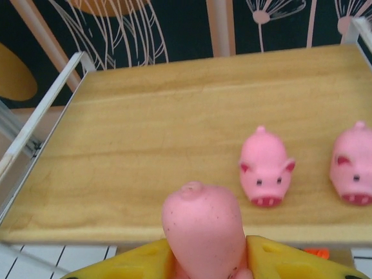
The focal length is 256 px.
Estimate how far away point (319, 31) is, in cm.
43.9
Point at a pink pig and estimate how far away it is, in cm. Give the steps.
Position in the image: (204, 238)
Opposite edges: (170, 248), (246, 242)
Apparent span = √((246 - 170)² + (248 - 242)²) = 76 px
Actual span ≈ 2.5 cm
Distance from the camera = focal length × actual span / apparent span = 256 × 2.5 / 76 = 8.4 cm
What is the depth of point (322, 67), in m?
0.23
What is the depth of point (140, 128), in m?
0.22
